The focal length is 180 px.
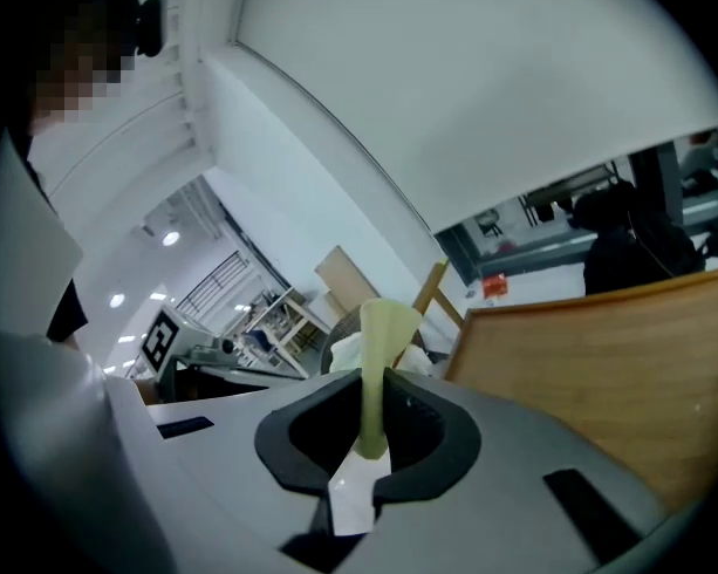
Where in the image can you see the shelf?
[597, 349]

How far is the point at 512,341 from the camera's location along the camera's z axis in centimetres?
22.9

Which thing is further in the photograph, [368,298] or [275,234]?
[275,234]

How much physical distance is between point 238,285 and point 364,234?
6.740 metres

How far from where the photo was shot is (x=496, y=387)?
0.663ft

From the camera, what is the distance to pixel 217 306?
17.823ft

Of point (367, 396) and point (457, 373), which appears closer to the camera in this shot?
point (367, 396)

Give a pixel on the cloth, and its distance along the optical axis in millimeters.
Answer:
[380,332], 102 millimeters

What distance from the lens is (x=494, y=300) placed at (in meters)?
0.624

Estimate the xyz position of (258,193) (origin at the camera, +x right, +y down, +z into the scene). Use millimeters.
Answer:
(-779, -705, 1178)

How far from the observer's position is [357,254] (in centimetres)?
85.9

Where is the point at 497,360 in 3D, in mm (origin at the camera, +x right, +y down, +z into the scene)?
(225, 122, 231)

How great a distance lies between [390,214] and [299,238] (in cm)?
78.8

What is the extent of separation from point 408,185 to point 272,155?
68.8cm

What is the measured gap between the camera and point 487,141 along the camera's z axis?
33.7cm

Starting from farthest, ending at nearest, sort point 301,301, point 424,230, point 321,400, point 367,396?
point 301,301
point 424,230
point 367,396
point 321,400

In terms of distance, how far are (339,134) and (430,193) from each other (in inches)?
18.12

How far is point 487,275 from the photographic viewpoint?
2.430 feet

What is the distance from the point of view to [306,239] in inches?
45.52
